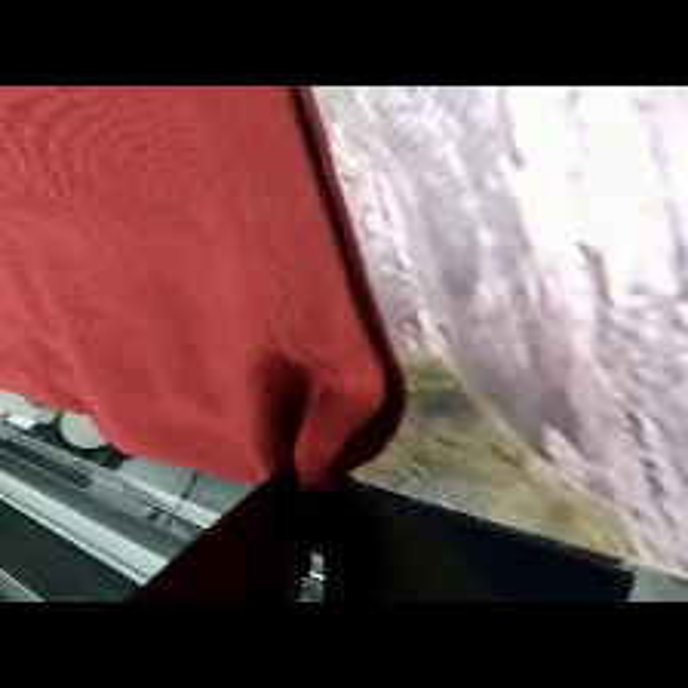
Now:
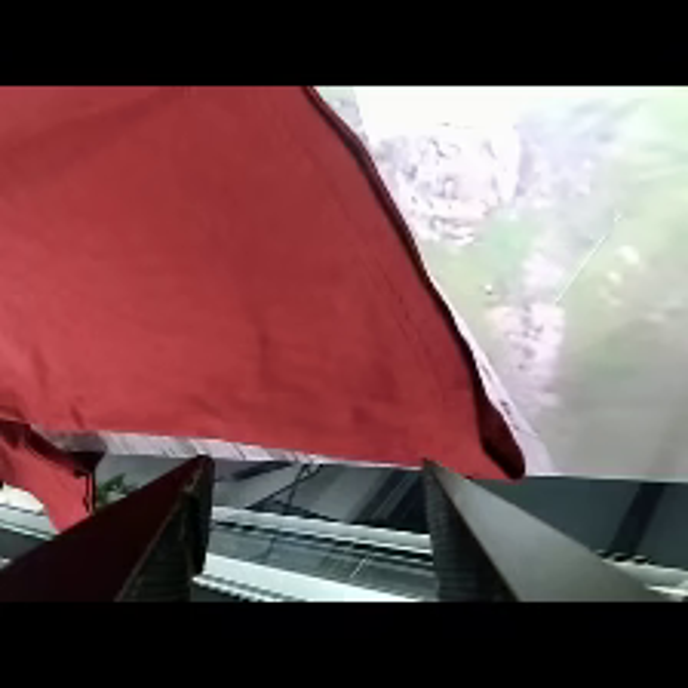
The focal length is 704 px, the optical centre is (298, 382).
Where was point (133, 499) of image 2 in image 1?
on the gripper
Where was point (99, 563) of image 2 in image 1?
on the gripper
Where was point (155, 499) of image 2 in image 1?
on the gripper
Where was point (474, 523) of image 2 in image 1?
on the gripper
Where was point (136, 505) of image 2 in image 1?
on the gripper
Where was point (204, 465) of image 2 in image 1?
on the gripper
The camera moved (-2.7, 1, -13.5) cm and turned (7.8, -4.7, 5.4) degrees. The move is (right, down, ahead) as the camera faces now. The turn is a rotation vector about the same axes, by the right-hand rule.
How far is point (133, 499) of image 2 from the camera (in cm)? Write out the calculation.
Match in image 1: it moves with the camera, so can't triangulate
Depth ≈ 13.8 cm
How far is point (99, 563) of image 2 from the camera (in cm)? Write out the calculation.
Match in image 1: it moves with the camera, so can't triangulate
Depth ≈ 10.9 cm
